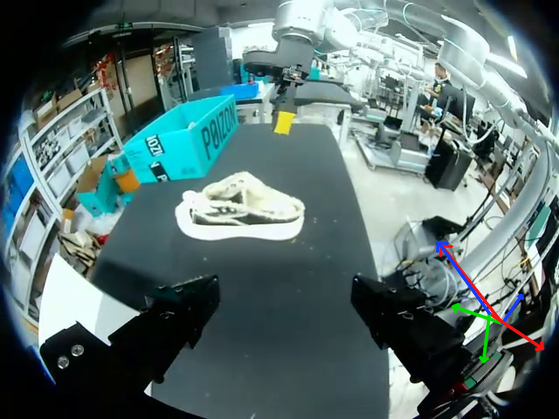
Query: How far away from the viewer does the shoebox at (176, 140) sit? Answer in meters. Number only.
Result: 0.39
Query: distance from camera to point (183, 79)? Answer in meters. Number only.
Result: 2.53
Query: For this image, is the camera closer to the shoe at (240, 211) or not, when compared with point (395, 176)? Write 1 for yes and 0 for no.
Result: 1
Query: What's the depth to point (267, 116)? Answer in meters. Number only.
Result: 1.36
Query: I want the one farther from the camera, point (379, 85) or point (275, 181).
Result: point (379, 85)
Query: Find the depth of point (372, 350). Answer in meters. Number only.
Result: 0.20
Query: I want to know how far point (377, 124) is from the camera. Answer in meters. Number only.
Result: 2.63
